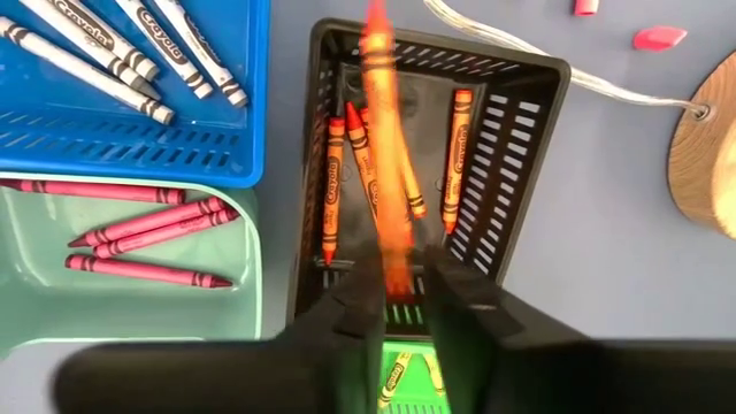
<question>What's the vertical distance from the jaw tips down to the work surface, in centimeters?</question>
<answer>about 12.2 cm</answer>
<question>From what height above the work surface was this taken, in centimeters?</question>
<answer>about 21.4 cm</answer>
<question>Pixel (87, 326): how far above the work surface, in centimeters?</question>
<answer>about 3.3 cm</answer>
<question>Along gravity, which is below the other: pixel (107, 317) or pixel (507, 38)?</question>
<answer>pixel (507, 38)</answer>
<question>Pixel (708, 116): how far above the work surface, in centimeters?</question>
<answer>about 1.7 cm</answer>
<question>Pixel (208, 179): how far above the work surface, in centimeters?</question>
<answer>about 5.9 cm</answer>
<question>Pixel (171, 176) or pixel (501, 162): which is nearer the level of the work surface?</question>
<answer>pixel (501, 162)</answer>
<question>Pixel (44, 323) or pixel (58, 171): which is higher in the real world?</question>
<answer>pixel (58, 171)</answer>
